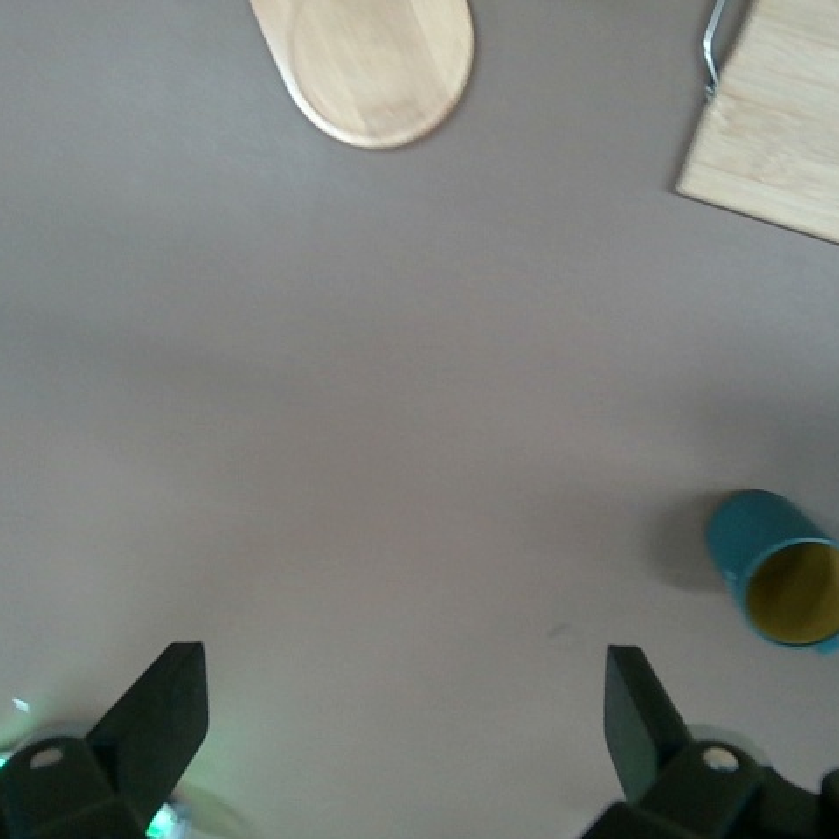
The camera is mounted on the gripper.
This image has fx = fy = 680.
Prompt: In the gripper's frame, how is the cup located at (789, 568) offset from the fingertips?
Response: You'd move 27.1 centimeters right, 7.7 centimeters down and 34.6 centimeters forward.

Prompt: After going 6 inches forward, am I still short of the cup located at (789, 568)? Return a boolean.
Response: true

